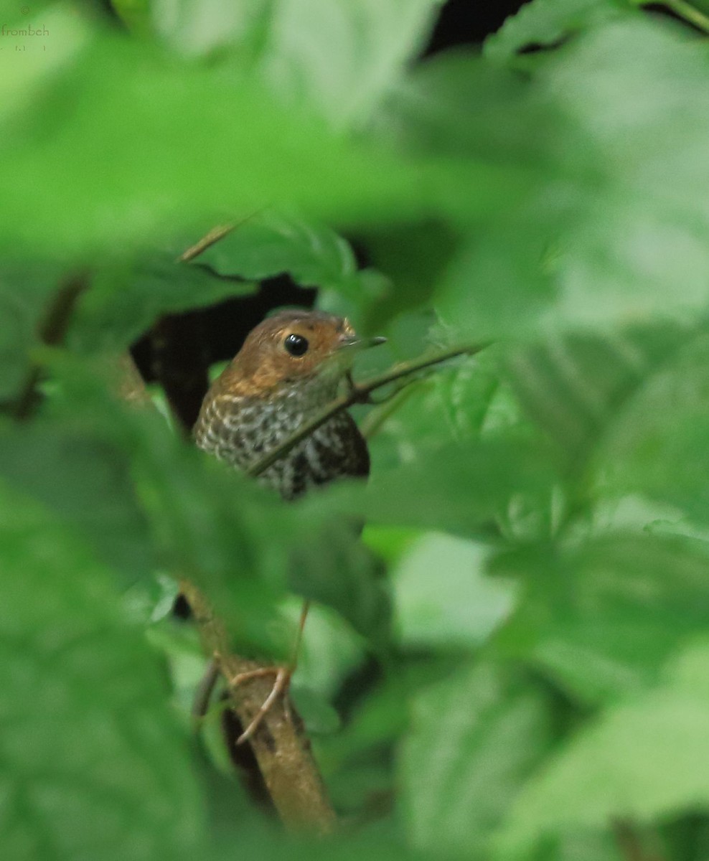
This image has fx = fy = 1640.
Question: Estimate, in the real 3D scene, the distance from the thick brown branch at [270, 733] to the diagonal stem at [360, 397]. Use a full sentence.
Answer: The actual distance between the thick brown branch at [270, 733] and the diagonal stem at [360, 397] is close to 89 millimeters.

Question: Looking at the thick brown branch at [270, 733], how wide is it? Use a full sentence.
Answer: The span of the thick brown branch at [270, 733] from edge to edge is 12 millimeters.

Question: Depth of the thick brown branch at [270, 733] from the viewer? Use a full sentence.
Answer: The thick brown branch at [270, 733] lies at roughly 367 millimeters from the camera.

